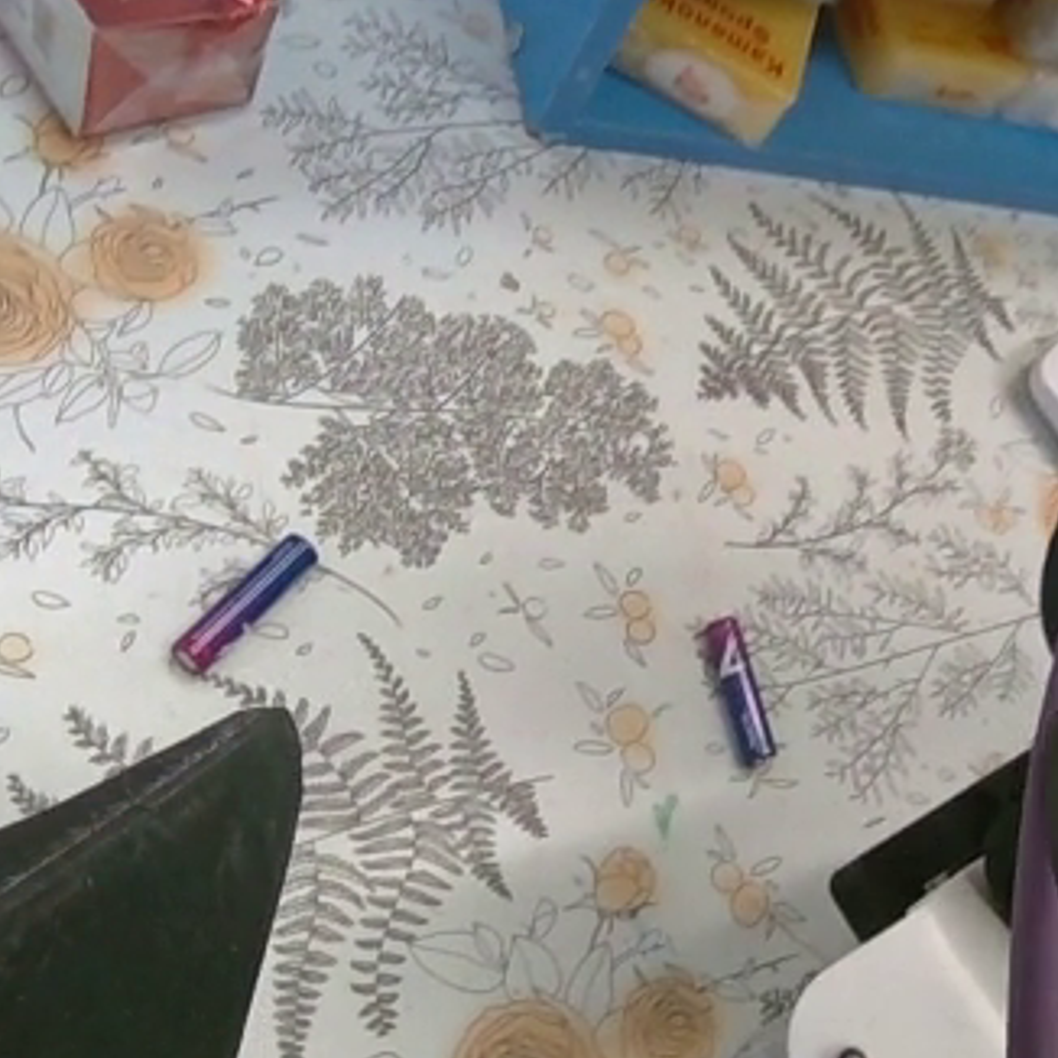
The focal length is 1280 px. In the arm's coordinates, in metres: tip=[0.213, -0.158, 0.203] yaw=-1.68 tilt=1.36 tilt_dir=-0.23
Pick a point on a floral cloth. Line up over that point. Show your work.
Floral cloth: at (11, 378)
Spot straight below the gripper: (296, 971)
Offset right in the picture ~ -0.089 m
Offset up in the picture ~ 0.135 m
Picture right, in the arm's axes = (cos(yaw), sin(yaw)) = (cos(-1.68), sin(-1.68)) = (-0.109, -0.994)
Picture up, in the arm's axes = (-sin(yaw), cos(yaw)) = (0.994, -0.109)
Move = offset right * picture right + offset up * picture up = -0.089 * (-0.109, -0.994) + 0.135 * (0.994, -0.109) = (0.144, 0.074) m
Goal = tip + move = (0.213, -0.158) + (0.144, 0.074) = (0.357, -0.084) m
Distance to move = sqrt(0.144**2 + 0.074**2) = 0.162 m
Lined up before moving (within 0.02 m)? 0.162 >= 0.02, so no
